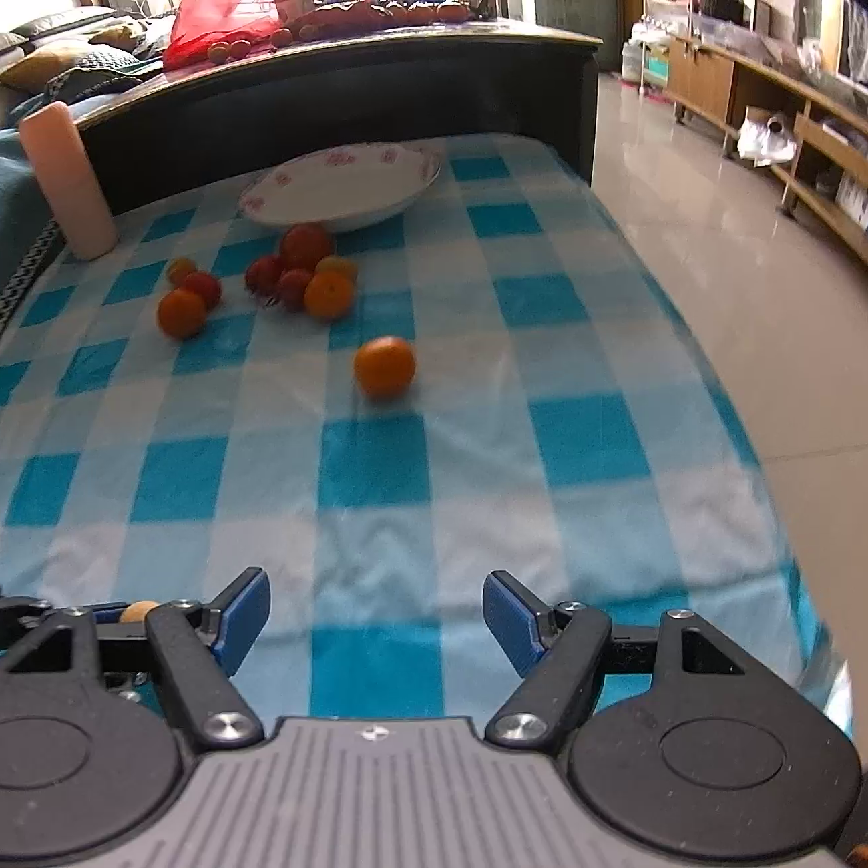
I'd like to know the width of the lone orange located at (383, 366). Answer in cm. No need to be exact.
3 cm

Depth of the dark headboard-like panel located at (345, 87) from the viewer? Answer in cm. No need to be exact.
42 cm

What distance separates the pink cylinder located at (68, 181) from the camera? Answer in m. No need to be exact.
0.38 m

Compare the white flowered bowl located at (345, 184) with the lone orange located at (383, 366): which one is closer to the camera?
the lone orange

